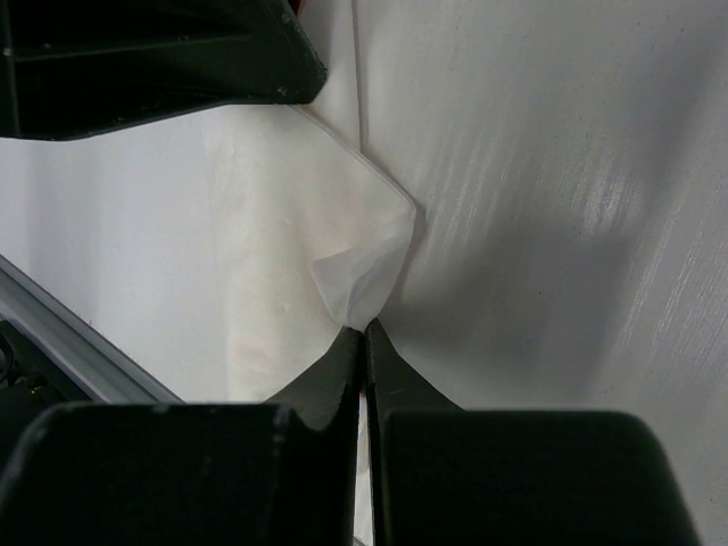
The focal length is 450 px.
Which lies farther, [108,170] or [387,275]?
[108,170]

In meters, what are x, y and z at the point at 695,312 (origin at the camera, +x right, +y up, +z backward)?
(0.079, -0.010, -0.103)

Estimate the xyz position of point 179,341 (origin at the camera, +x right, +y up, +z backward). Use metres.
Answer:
(-0.093, -0.037, -0.223)

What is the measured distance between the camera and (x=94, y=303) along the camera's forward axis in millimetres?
265

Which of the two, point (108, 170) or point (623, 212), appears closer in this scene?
point (623, 212)

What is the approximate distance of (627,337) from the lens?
11.2 centimetres

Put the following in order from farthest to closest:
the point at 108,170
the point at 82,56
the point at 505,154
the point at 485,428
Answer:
1. the point at 108,170
2. the point at 505,154
3. the point at 82,56
4. the point at 485,428

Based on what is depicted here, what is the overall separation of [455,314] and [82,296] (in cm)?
24.4

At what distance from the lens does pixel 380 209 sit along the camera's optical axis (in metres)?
0.143

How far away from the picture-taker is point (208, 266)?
199 millimetres

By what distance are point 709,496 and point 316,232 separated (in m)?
0.134

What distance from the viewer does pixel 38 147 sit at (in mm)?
273

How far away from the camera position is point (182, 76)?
0.110 metres

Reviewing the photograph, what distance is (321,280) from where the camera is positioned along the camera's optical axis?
0.156 meters

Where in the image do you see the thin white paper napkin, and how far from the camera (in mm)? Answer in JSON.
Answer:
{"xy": [290, 228], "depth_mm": 162}

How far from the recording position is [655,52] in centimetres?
9.9

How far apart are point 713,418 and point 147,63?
158 millimetres

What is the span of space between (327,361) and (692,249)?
90 millimetres
